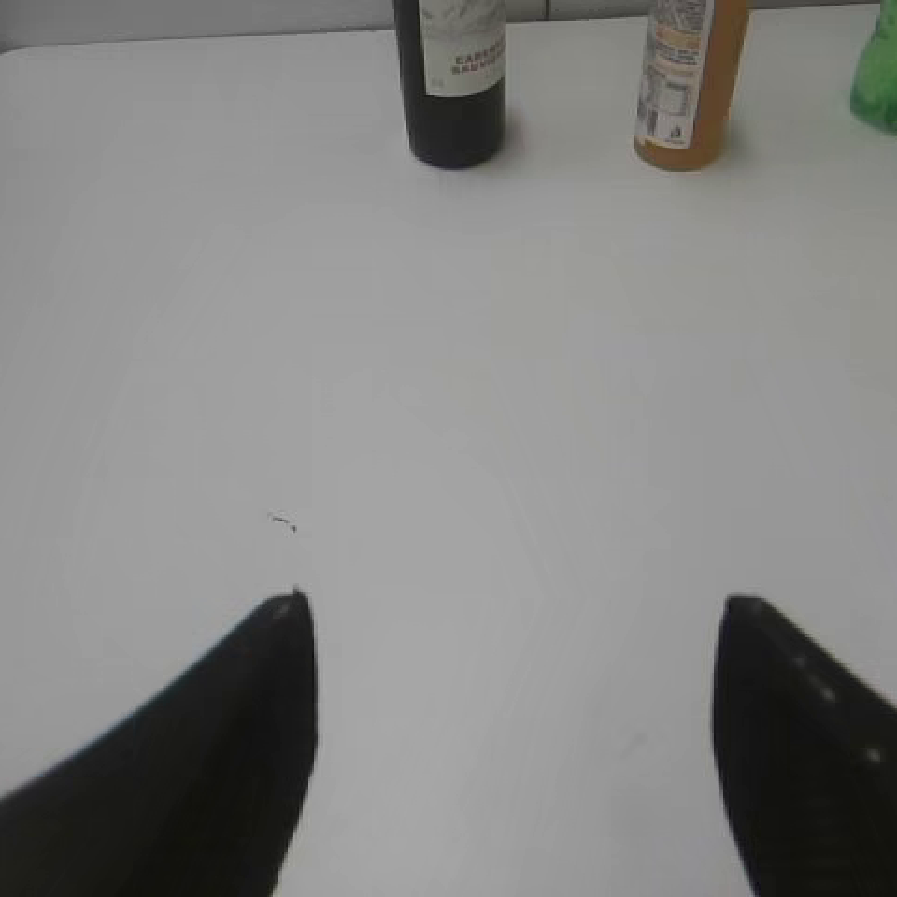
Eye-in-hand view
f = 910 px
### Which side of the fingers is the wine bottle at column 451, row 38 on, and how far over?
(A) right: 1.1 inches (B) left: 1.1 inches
B

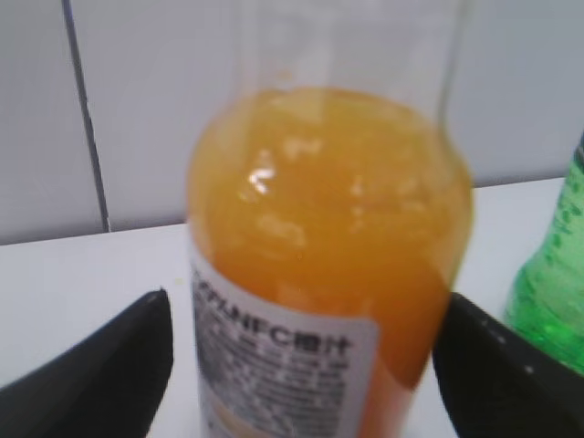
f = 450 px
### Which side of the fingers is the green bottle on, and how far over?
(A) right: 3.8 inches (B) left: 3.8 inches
A

